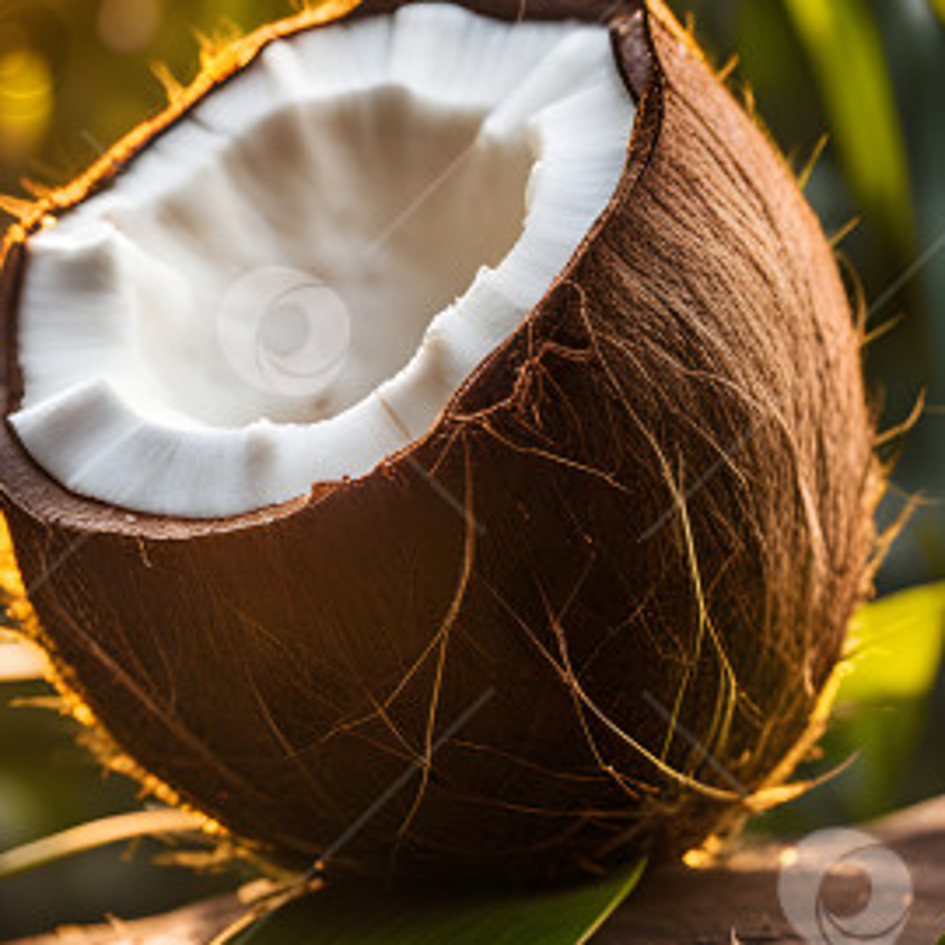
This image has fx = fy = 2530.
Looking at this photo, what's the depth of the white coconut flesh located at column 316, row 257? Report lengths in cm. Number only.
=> 35.9
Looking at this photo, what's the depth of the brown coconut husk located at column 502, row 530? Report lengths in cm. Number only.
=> 29.8
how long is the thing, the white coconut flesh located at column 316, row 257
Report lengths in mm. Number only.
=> 97
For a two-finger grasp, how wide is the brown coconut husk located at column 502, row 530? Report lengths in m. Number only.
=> 0.112
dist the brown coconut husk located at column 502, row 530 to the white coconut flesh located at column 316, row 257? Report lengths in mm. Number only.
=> 72
